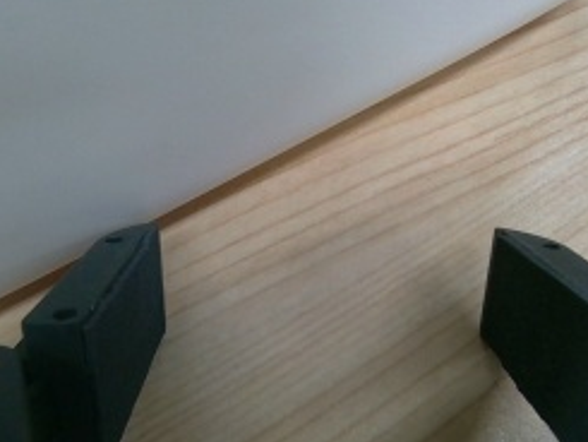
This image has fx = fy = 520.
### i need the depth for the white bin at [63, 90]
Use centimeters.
Somewhere near 7.2 centimeters.

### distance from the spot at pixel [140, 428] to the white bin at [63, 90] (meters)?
Looks like 0.060 meters.

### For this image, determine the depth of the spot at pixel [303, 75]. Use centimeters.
Maybe 10.1 centimeters.

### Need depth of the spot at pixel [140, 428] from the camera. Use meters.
Roughly 0.093 meters from the viewpoint.

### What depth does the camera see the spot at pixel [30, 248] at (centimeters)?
The depth is 9.1 centimeters.

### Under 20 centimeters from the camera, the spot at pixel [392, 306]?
yes

